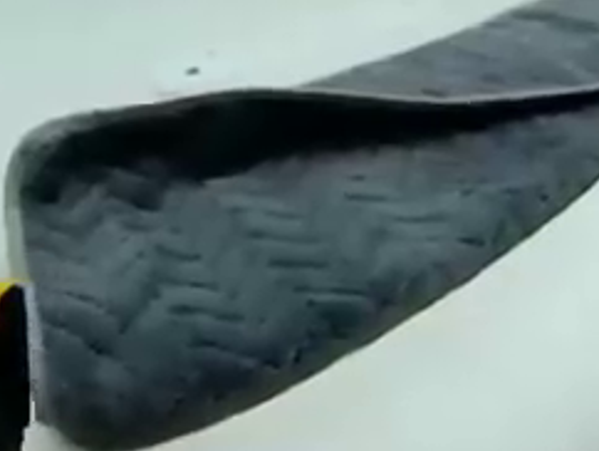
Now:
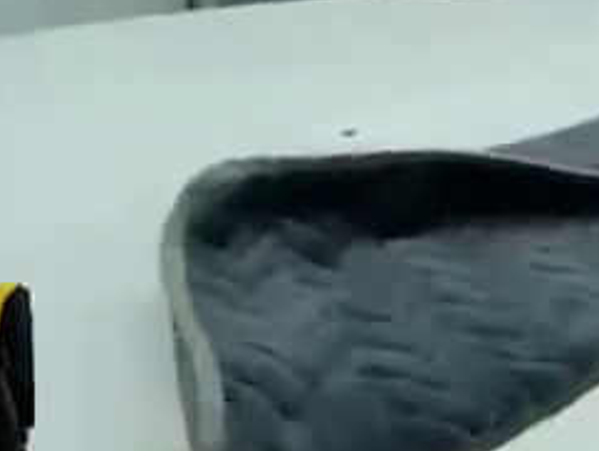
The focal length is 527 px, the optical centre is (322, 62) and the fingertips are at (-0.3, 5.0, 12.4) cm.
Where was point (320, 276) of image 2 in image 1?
[142, 220]
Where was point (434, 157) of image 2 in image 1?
[245, 96]
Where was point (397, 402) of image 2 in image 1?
[198, 337]
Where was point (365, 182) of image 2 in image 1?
[177, 126]
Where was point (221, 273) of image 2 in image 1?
[55, 227]
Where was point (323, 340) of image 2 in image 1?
[134, 281]
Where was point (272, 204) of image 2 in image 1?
[97, 156]
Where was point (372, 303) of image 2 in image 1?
[184, 243]
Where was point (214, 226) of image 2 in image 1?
[44, 184]
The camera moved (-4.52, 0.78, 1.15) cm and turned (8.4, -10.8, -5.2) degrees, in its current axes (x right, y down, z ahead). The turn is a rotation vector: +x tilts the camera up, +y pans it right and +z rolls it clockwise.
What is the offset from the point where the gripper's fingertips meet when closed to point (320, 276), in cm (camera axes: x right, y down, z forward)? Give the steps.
Same point in image 1: (142, 220)
Lens distortion: too large to triangulate
Depth by eye ≈ 20.1 cm
Right of the camera ≈ -0.1 cm
Down from the camera ≈ 8.6 cm
From the fingertips = (right, down, depth) − fingertips = (-0.1, 8.6, 20.1) − (-0.3, 5.0, 12.4) = (0.2, 3.6, 7.7) cm
Between the fingers? no
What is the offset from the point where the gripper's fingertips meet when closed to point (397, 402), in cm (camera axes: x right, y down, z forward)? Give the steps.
Same point in image 1: (198, 337)
Lens distortion: too large to triangulate
Depth by eye ≈ 13.8 cm
Right of the camera ≈ 2.3 cm
Down from the camera ≈ 10.6 cm
From the fingertips = (right, down, depth) − fingertips = (2.3, 10.6, 13.8) − (-0.3, 5.0, 12.4) = (2.6, 5.6, 1.4) cm
Between the fingers? no
